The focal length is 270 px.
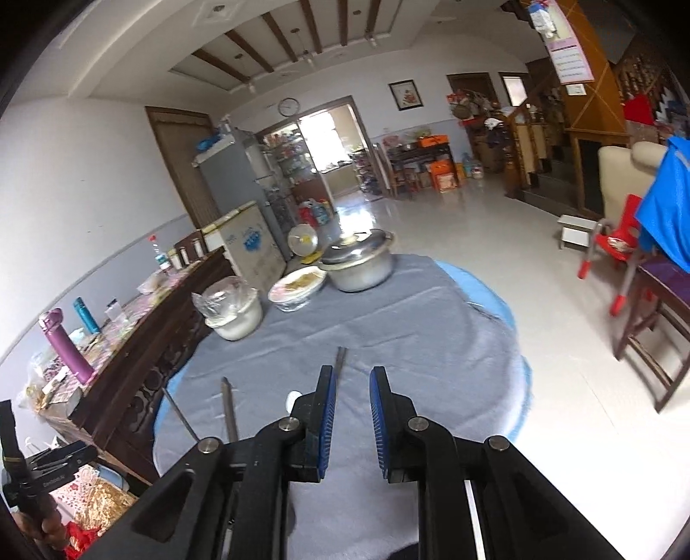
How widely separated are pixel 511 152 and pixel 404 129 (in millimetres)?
2280

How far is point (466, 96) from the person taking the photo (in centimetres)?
341.1

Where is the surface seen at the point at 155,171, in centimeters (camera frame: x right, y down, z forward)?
(-190.5, -129.8, 183.2)

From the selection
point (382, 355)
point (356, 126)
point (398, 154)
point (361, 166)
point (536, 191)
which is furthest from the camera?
point (361, 166)

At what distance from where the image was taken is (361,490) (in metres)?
0.277

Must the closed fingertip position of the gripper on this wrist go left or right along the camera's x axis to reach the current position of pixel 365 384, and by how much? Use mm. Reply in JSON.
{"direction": "right", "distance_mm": 27}

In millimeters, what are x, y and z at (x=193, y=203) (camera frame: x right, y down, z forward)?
(-1723, -1106, 2411)

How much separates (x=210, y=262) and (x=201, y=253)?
600mm

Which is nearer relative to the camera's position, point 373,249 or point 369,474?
point 369,474

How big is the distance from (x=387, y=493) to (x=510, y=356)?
0.275 m

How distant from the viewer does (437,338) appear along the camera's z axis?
1.507 ft

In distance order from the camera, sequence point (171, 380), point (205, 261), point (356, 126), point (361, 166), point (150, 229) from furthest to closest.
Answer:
point (361, 166)
point (356, 126)
point (150, 229)
point (205, 261)
point (171, 380)

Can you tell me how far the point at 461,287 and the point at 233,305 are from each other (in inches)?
22.75

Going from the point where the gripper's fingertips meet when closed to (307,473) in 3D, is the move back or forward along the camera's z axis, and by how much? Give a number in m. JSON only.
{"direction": "back", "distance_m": 0.066}

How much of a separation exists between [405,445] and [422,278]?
1.983ft

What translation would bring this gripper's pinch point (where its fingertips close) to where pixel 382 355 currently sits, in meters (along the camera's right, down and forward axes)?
(0.060, 0.057, 0.347)

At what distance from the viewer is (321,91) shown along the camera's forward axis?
3479 mm

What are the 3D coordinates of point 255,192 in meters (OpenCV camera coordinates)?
(-1.100, -1.314, 2.788)

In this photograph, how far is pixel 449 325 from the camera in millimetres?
477

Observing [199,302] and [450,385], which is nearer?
[450,385]

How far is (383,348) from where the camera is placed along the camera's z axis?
0.492 meters

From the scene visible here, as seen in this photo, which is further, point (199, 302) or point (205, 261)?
point (205, 261)

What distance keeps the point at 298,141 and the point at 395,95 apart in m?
1.932

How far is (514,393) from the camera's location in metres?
0.309

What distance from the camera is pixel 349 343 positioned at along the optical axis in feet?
1.765

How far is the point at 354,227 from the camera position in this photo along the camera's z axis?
3.530 m

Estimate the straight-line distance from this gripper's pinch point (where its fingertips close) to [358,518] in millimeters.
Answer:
253
